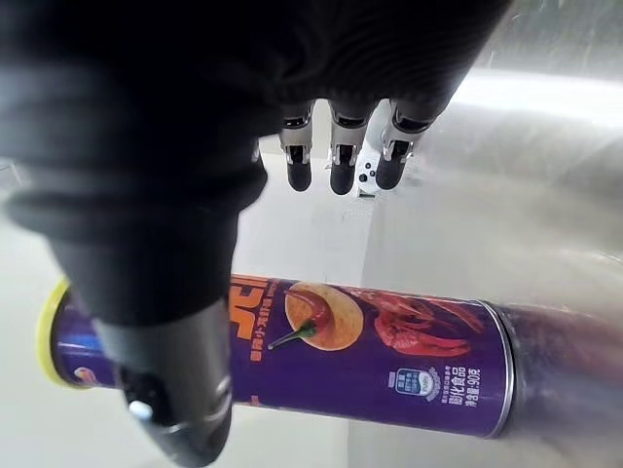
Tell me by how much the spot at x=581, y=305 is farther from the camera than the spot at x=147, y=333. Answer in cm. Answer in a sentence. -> Measured from the camera, the spot at x=581, y=305 sits behind the spot at x=147, y=333 by 9.0 cm.
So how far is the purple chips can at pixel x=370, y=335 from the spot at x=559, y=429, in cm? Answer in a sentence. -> The estimated distance from the spot at x=559, y=429 to the purple chips can at pixel x=370, y=335 is 9.9 cm.
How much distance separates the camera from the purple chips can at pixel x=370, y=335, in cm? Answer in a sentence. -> From the lens, the purple chips can at pixel x=370, y=335 is about 14.1 cm away.
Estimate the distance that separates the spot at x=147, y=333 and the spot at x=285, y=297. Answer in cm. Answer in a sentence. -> Going straight from the spot at x=147, y=333 to the spot at x=285, y=297 covers 9.3 cm.
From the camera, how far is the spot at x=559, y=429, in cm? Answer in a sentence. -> In this image, the depth of the spot at x=559, y=429 is roughly 13.7 cm.
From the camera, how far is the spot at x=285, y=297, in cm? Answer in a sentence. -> The z-distance from the camera to the spot at x=285, y=297 is 15.3 cm.
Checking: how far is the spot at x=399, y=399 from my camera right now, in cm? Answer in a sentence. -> From where the picture was taken, the spot at x=399, y=399 is about 13.6 cm away.
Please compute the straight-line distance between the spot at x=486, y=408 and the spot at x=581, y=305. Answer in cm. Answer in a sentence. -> The 3D distance between the spot at x=486, y=408 and the spot at x=581, y=305 comes to 7.7 cm.
